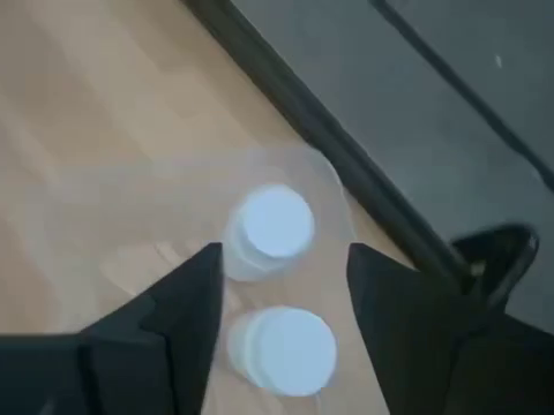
Input: Find the distance between the spot at pixel column 179, row 218 and the camera. I need it in centimeters. A rough figure will do. Number only.
Output: 24
Input: which of the spot at pixel column 314, row 153 and the spot at pixel column 191, row 338 does the camera see from farther away
Output: spot at pixel column 314, row 153
Input: Let me know the depth of the spot at pixel column 13, row 327. I need it in centimeters. A rough figure will do. Number only.
Output: 19
Input: Need to know if the spot at pixel column 20, row 250 is further from the camera than the spot at pixel column 403, row 277. (Y/N)
Output: Y
Input: Distance of the spot at pixel column 179, row 218 relative to the spot at pixel column 13, row 327 (centimeters)? A rough figure will do. Number only.
Output: 11
Input: Distance of the spot at pixel column 433, row 304 from the lens (centimeters)? A rough figure will do. Number only.
Output: 7
